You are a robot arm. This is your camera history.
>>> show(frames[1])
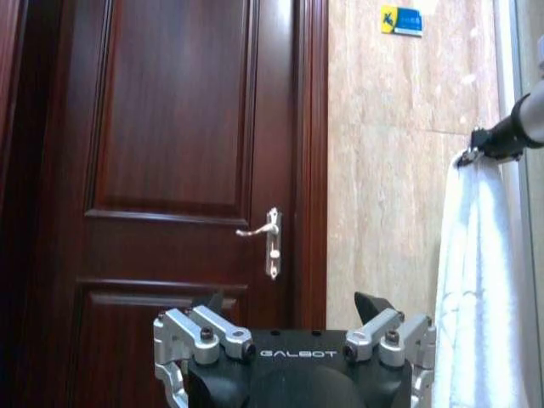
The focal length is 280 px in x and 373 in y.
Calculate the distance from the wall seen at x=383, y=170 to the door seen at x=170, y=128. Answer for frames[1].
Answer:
58.3 cm
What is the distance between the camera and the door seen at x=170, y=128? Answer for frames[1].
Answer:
76.7 cm
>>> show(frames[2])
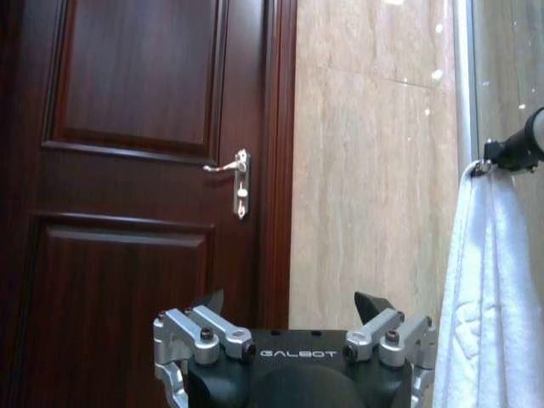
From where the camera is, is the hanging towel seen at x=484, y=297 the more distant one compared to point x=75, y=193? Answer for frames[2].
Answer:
nope
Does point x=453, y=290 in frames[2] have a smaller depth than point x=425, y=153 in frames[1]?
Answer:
yep
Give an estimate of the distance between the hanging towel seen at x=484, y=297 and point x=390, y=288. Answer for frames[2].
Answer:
21.8 cm
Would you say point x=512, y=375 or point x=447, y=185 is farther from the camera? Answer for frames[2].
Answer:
point x=447, y=185
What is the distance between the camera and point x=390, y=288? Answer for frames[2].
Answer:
71.0 cm
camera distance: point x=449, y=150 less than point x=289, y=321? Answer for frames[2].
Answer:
nope
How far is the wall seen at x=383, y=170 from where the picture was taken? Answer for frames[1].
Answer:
71.5 cm
